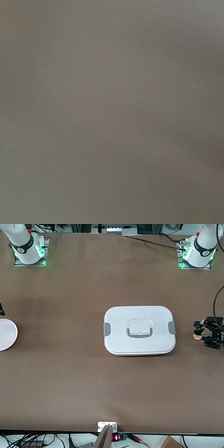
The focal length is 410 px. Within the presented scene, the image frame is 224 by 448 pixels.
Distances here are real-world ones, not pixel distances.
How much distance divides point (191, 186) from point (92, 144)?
0.466ft

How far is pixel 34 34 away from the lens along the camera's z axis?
0.548 meters

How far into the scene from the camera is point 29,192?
24.23 inches

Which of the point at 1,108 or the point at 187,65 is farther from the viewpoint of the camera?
the point at 1,108

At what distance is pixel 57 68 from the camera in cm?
54.7

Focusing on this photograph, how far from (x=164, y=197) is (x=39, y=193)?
18.8 centimetres

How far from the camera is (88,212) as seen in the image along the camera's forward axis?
1.915 feet

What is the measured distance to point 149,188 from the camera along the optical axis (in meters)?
0.536

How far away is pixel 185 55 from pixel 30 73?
215mm

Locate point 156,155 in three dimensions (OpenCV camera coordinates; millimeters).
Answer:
(58, 56, 520)

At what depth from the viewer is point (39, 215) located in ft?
2.033

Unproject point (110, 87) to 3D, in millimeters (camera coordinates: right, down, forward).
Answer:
(0, -31, 522)

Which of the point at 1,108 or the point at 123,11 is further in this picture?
the point at 1,108

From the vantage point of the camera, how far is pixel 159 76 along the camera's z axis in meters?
0.491

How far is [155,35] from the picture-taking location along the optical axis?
48.1cm

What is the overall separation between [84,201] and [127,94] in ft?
0.558

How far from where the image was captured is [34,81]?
0.566 meters

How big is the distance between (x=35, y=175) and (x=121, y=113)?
0.553 feet

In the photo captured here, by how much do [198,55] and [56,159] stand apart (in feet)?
0.820

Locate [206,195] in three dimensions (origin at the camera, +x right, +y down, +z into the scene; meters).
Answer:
(0.120, 0.106, 0.505)
